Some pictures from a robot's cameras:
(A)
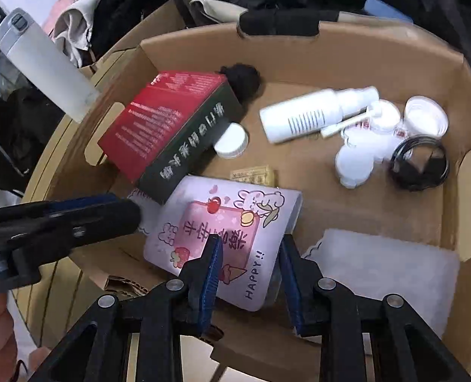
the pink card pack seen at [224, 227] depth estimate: 13.8 cm.
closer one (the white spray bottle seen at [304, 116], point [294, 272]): Point [294, 272].
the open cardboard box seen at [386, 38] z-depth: 11.0 cm.
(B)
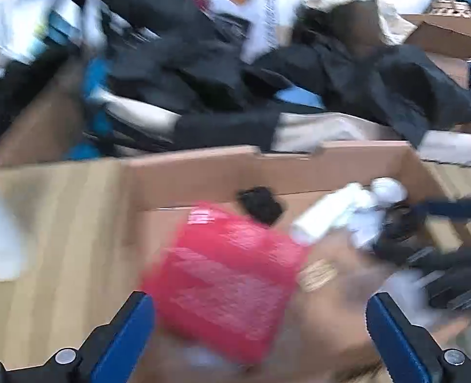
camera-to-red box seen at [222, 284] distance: 20.8 cm.
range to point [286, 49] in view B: 59.2 cm.
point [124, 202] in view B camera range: 25.0 cm.
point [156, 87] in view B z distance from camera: 45.5 cm.
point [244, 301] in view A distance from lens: 11.5 cm.
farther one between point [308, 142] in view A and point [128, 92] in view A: Point [128, 92] in view A.
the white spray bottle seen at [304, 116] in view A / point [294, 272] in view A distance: 11.1 cm.
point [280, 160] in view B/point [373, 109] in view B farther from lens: Point [373, 109] in view B.
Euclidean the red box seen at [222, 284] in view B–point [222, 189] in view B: 10.7 cm.
